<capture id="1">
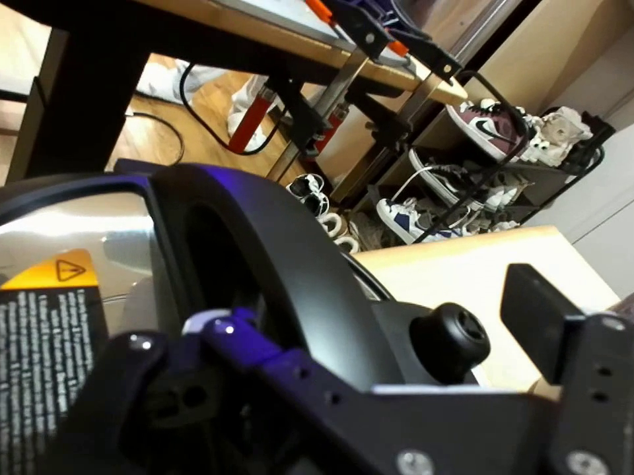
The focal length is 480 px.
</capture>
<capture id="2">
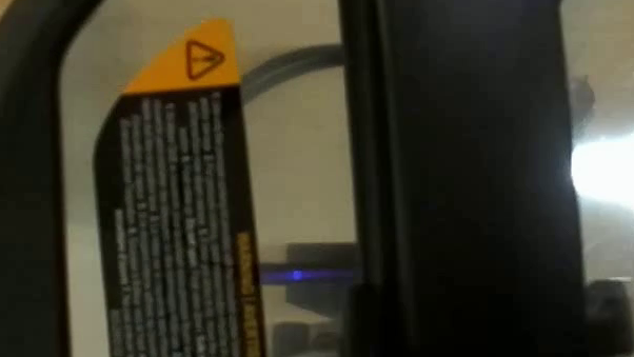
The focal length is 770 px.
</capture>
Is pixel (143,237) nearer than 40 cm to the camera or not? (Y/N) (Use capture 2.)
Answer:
Y
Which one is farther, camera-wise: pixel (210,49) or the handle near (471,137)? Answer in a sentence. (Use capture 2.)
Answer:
Of pixel (210,49) and the handle near (471,137), the more distant from the viewpoint is pixel (210,49).
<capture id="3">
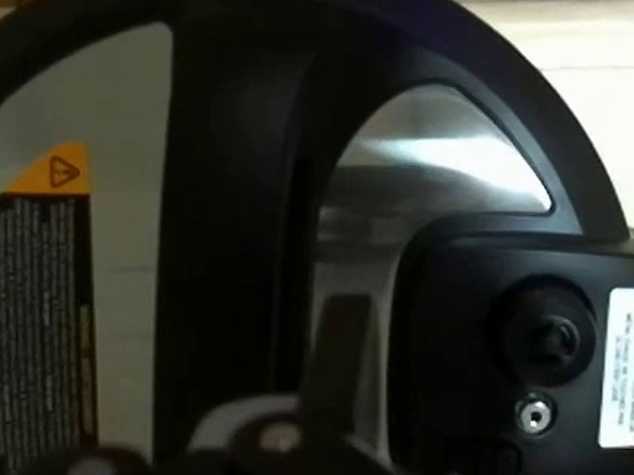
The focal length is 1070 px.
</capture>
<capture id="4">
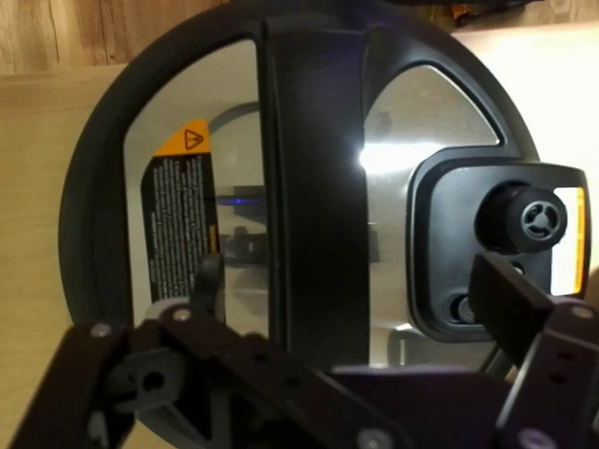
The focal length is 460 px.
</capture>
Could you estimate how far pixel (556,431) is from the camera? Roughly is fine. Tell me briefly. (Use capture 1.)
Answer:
The distance between the lens and pixel (556,431) is 8 cm.
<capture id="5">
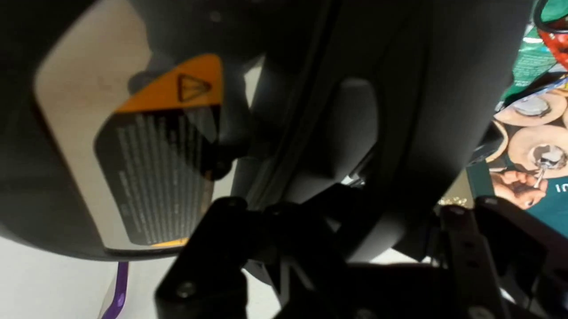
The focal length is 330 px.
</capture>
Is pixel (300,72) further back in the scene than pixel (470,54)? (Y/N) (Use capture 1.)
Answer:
N
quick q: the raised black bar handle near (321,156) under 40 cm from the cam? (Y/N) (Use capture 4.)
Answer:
Y
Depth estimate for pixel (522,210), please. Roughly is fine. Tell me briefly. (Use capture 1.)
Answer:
From the lens, pixel (522,210) is about 201 cm away.
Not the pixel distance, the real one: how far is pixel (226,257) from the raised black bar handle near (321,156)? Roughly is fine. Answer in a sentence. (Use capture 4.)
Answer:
A straight line from pixel (226,257) to the raised black bar handle near (321,156) would be 7 cm long.
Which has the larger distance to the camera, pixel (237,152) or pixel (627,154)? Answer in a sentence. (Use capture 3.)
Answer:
As for pixel (237,152) and pixel (627,154), the farther away is pixel (627,154).
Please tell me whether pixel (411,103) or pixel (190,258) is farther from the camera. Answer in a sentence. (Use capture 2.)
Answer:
Of pixel (411,103) and pixel (190,258), the more remote from the camera is pixel (190,258).
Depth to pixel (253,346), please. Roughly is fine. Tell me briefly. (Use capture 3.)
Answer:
The z-distance from the camera to pixel (253,346) is 29 cm.
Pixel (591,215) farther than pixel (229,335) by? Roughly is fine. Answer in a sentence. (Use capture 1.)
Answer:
Compared with pixel (229,335), pixel (591,215) is farther from the lens by 185 cm.
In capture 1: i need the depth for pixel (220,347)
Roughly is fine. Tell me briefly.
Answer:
The range from the camera to pixel (220,347) is 11 cm.
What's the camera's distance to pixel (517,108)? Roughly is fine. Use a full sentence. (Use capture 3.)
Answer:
The distance from the camera to pixel (517,108) comes out to 33 cm.
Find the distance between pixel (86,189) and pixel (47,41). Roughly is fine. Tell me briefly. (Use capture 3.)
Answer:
As the crow flies, pixel (86,189) to pixel (47,41) is 5 cm.
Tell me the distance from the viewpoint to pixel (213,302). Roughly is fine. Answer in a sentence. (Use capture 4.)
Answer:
The estimated depth of pixel (213,302) from the camera is 12 cm.
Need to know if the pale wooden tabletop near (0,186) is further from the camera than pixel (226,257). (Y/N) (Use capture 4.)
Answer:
Y
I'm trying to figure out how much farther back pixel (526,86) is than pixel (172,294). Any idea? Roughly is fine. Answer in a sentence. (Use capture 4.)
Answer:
How much farther pixel (526,86) is than pixel (172,294) from the camera: 7 cm.
